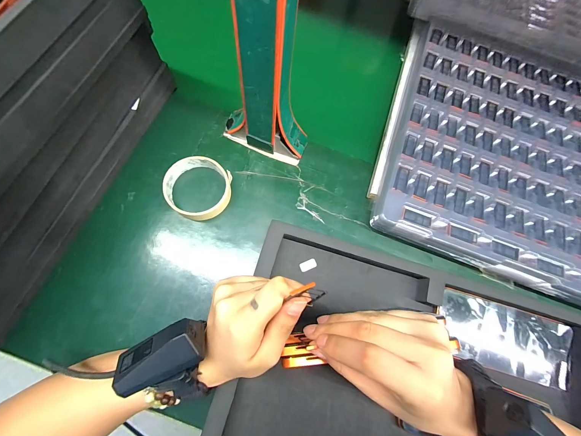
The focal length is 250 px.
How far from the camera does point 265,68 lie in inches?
9.64

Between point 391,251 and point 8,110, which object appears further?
point 391,251

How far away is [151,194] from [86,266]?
0.383 feet

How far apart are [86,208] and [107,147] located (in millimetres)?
82

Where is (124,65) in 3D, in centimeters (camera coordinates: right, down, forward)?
(-19.5, -17.9, 30.1)

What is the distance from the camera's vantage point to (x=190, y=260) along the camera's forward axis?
32.6 centimetres

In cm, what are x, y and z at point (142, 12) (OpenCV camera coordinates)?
(-16.2, -22.4, 27.9)

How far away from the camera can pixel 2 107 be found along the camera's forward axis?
0.651 ft

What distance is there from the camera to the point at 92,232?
32.6 centimetres

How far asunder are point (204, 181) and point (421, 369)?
0.321 m

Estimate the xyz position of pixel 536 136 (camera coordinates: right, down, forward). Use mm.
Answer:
(375, -123, 387)

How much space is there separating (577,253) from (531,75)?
303 millimetres

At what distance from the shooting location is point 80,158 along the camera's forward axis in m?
0.290

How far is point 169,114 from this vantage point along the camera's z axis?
15.04 inches

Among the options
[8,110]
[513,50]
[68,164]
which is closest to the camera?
[8,110]

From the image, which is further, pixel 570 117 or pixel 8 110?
pixel 570 117

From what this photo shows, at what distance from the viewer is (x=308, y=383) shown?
286mm

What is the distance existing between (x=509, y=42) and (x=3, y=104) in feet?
2.211

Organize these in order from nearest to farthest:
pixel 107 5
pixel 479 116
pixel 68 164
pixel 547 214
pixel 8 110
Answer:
pixel 8 110, pixel 107 5, pixel 68 164, pixel 547 214, pixel 479 116

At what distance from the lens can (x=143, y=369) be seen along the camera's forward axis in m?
0.195

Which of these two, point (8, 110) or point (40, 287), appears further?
point (40, 287)

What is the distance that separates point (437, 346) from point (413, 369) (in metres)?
0.028

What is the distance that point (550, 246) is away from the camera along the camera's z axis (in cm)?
32.6
